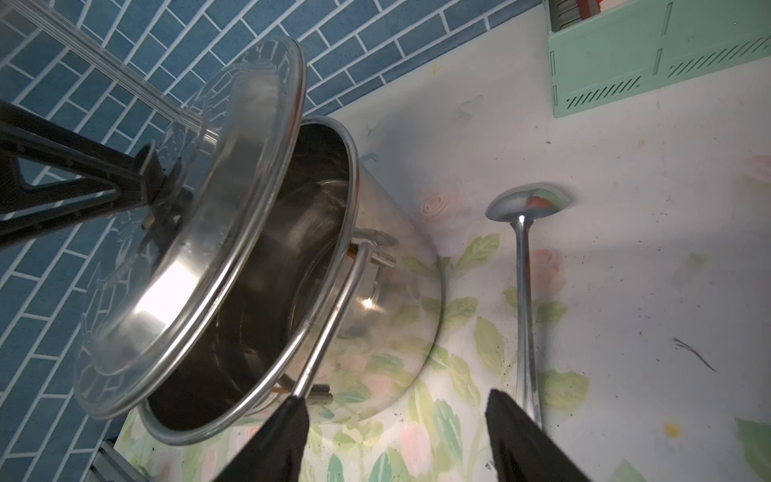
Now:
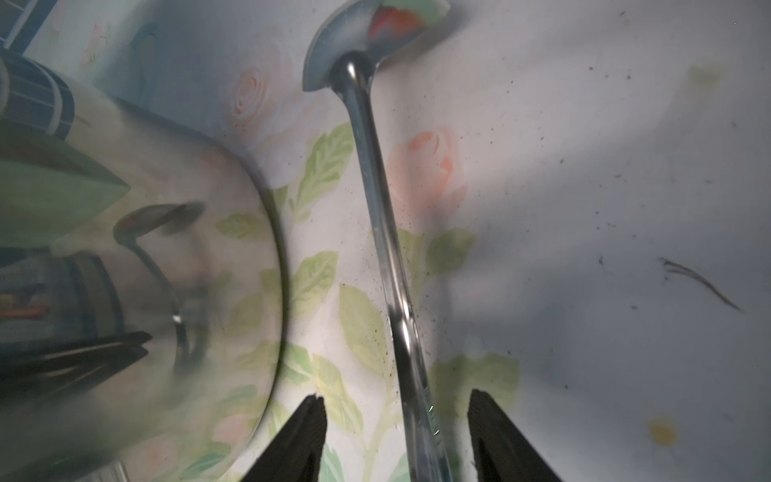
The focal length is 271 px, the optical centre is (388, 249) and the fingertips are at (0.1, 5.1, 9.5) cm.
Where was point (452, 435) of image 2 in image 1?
[543, 415]
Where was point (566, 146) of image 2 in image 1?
[624, 273]
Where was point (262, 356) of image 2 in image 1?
[414, 347]
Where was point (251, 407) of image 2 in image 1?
[397, 375]
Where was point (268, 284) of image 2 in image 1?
[430, 306]
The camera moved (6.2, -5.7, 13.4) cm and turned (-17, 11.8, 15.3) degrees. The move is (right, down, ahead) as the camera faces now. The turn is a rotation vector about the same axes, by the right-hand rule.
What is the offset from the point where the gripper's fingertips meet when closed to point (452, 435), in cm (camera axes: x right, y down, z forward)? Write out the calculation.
Match in image 1: (543, 415)
Lens distortion: small
Corrected for the turn = (543, 415) rotated by (17, -11.8, -15.3) degrees = (486, 280)
Disparity in y = 280 − 435 = -155 px
Pixels from centre = 280 − 249 = 31 px
Depth = (focal length × move down − pixels from centre × move ahead) / disparity = (271 × (-5.7) − 31 × 13.4) / (-155) = (-1544.7 − 415.4) / (-155) = -1960.1 / (-155) = 12.6 cm
Right of the camera ≈ 3.0 cm
Down from the camera ≈ 8.1 cm
Offset = (right, down, depth) − fingertips = (3.0, 8.1, 12.6) − (0.1, 5.1, 9.5) = (2.9, 3.0, 3.1) cm
Between the fingers? no
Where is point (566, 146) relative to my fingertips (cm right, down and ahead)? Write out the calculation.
Match in image 1: (624, 273)
Lens distortion: small, but non-square pixels can throw off triangulation
Depth ≈ 11.1 cm
Right of the camera ≈ 7.2 cm
Down from the camera ≈ -4.0 cm
Offset = (right, down, depth) − fingertips = (7.2, -4.0, 11.1) − (0.1, 5.1, 9.5) = (7.1, -9.1, 1.6) cm
Between the fingers? no
